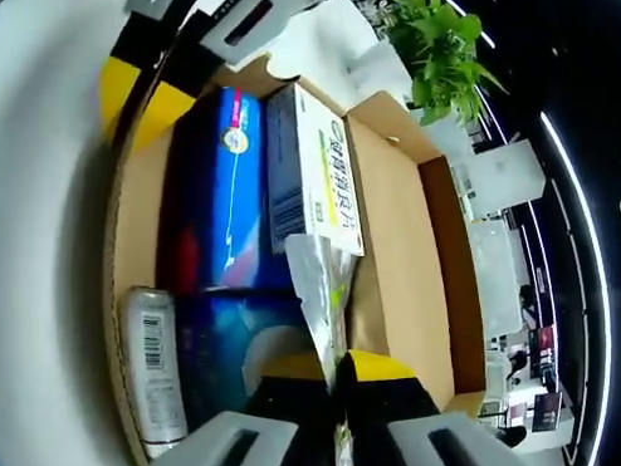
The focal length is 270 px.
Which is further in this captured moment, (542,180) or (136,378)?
(542,180)

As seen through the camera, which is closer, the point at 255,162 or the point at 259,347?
the point at 259,347

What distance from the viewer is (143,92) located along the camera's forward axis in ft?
0.31

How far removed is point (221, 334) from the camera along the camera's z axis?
0.12 metres

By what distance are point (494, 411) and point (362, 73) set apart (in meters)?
3.47

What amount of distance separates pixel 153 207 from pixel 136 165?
3.3 cm

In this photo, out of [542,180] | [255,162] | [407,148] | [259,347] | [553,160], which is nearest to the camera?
[259,347]

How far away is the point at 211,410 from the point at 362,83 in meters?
0.64

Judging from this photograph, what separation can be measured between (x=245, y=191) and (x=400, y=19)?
57.8 cm

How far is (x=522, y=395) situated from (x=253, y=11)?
141.44 inches

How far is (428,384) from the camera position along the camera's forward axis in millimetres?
191

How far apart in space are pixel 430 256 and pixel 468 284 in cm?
6.2

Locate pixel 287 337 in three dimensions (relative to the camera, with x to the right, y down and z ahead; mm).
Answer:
(-14, 59, 143)

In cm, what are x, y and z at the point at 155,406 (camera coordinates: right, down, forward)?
(-7.9, 8.5, 9.4)

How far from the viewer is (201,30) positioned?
0.08 metres

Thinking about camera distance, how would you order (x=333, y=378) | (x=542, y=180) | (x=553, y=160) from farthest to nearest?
(x=542, y=180) > (x=553, y=160) > (x=333, y=378)

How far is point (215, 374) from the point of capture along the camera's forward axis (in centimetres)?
11.4

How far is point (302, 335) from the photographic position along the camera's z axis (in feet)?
0.49

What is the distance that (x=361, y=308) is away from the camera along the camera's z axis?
0.17 metres

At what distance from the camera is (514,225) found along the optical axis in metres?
4.15

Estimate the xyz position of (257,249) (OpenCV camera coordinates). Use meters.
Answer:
(-0.029, 0.009, 0.144)

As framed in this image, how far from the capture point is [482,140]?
4325 mm
